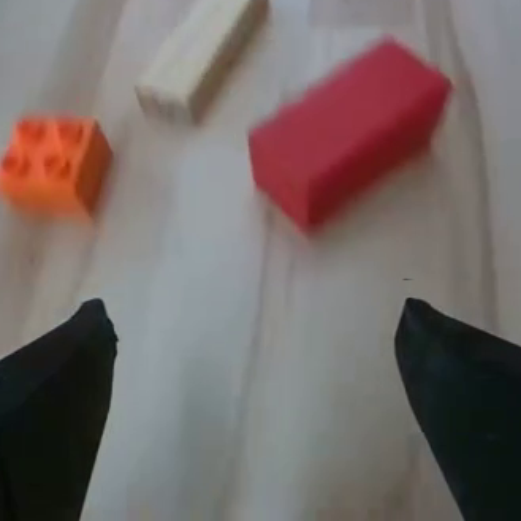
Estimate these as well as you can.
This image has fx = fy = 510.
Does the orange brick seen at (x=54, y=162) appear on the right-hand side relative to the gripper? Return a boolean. false
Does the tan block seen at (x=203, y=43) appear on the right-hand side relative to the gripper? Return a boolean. false
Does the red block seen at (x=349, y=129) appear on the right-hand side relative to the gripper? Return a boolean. true
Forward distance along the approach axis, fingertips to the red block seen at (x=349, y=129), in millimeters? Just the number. 64
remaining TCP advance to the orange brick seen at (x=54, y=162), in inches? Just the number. 3.3
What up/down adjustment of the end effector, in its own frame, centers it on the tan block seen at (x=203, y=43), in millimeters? 60 up
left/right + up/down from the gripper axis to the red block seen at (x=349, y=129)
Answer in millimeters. 33 to the right, then 34 up
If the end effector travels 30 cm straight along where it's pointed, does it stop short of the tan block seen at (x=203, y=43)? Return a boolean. false
